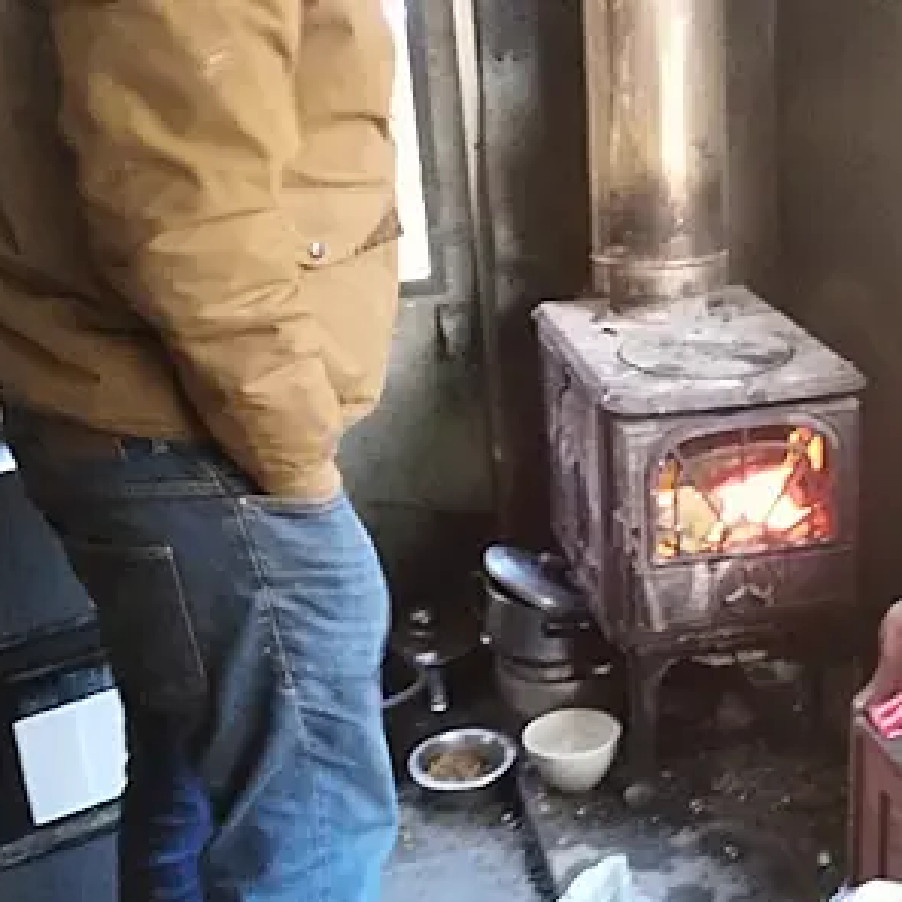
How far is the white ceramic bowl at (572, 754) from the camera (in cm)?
227.1
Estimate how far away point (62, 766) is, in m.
1.889
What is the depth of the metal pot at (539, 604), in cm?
236.3
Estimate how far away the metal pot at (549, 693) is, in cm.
237.5
